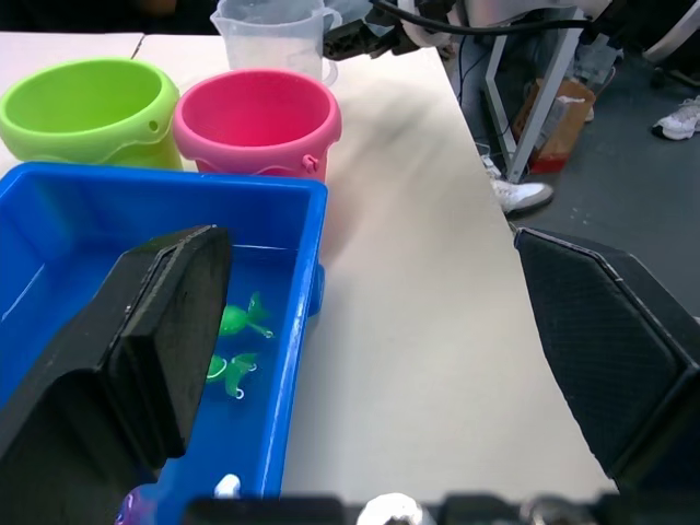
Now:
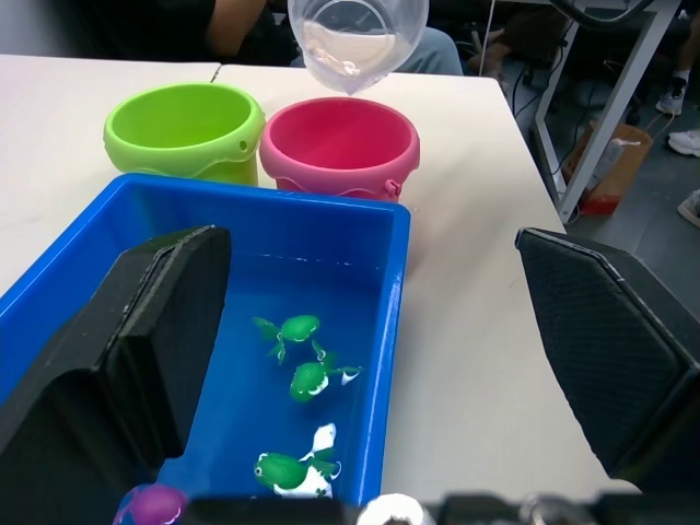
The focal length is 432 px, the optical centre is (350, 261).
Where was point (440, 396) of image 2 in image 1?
[367, 371]
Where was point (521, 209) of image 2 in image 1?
[453, 176]
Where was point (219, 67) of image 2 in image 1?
[142, 37]
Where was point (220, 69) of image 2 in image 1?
[143, 39]
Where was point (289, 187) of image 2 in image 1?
[202, 168]
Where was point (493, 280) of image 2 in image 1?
[424, 250]
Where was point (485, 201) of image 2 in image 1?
[418, 170]
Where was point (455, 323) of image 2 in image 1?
[384, 296]
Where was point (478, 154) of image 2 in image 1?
[413, 121]
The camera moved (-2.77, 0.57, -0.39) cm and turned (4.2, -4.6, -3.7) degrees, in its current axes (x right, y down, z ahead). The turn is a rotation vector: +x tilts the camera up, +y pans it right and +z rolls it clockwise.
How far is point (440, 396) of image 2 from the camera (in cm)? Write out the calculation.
Same point in image 1: (367, 371)
Lens distortion: small
With the camera's turn undone = (367, 371) rotated by (-4.2, 4.6, 3.7) degrees = (394, 408)
Disparity in x = 394 - 440 = -46 px
Pixels from centre = 394 - 350 = 44 px
Depth = (focal length * move right - pixels from centre * move ahead) / disparity = (432 * (-2.77) - 44 * (-0.39)) / (-46) = (-1196.64 - (-17.16)) / (-46) = -1179.48 / (-46) = 25.6 cm
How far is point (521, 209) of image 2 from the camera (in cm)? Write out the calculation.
Same point in image 1: (453, 176)
Lens distortion: small
With the camera's turn undone = (453, 176) rotated by (-4.2, 4.6, 3.7) degrees = (493, 215)
Disparity in x = 493 - 521 = -28 px
Pixels from centre = 493 - 350 = 143 px
Depth = (focal length * move right - pixels from centre * move ahead) / disparity = (432 * (-2.77) - 143 * (-0.39)) / (-28) = (-1196.64 - (-55.77)) / (-28) = -1140.87 / (-28) = 40.7 cm
